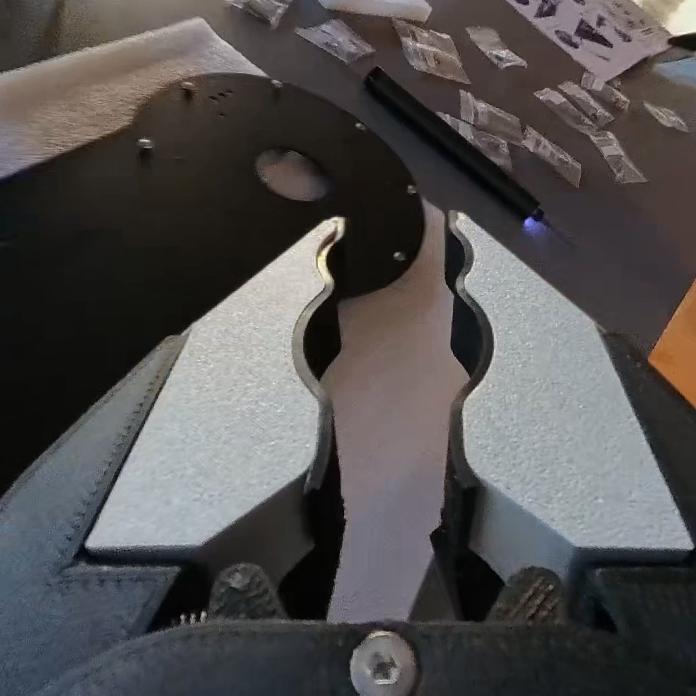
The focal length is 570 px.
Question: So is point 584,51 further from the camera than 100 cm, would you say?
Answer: No.

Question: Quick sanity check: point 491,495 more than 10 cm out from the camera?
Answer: No.

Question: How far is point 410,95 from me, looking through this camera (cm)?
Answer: ~38.3 cm.

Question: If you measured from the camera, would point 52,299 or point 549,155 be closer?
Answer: Point 52,299.

